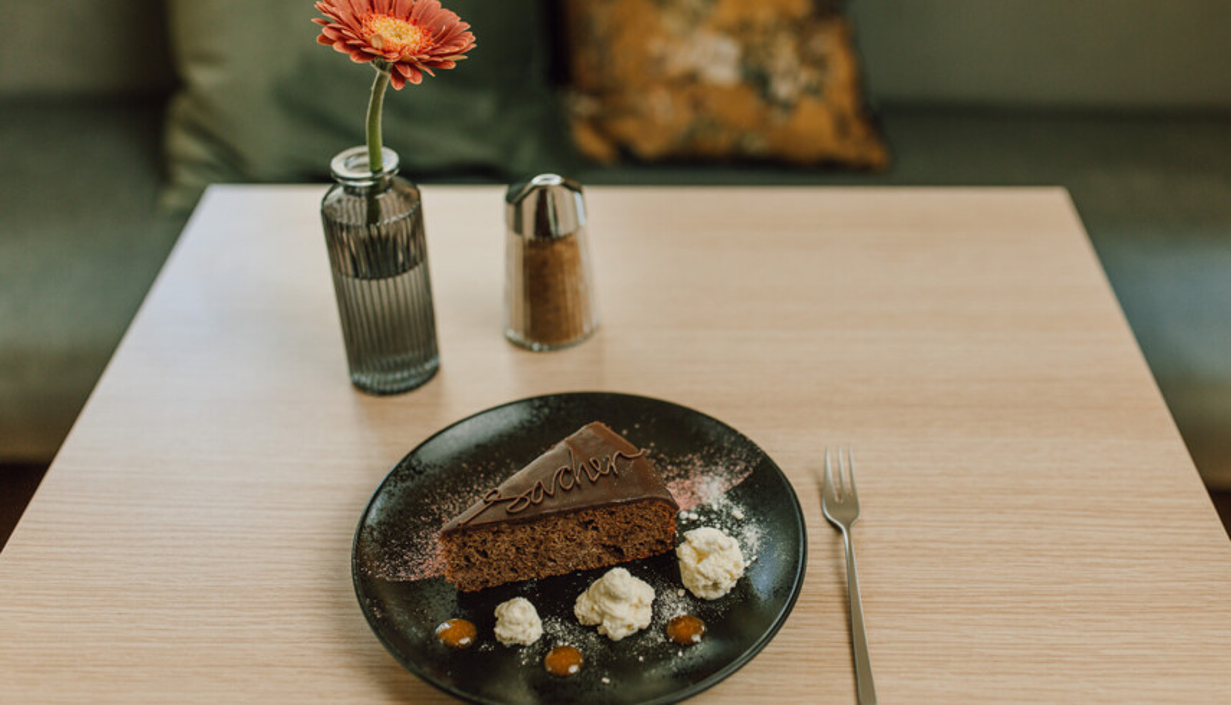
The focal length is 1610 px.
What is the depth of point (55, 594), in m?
0.831
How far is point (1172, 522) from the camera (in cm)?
87.1
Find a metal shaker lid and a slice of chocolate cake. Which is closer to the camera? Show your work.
Metal shaker lid: pixel (544, 207), depth ≈ 95.5 cm
Slice of chocolate cake: pixel (565, 514), depth ≈ 82.0 cm
Compare the depths: 82.0 < 95.5
Answer: slice of chocolate cake
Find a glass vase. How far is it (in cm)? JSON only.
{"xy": [379, 274], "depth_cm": 91.9}
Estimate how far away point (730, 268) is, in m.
1.085
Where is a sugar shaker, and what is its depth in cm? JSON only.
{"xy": [547, 265], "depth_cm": 97.1}
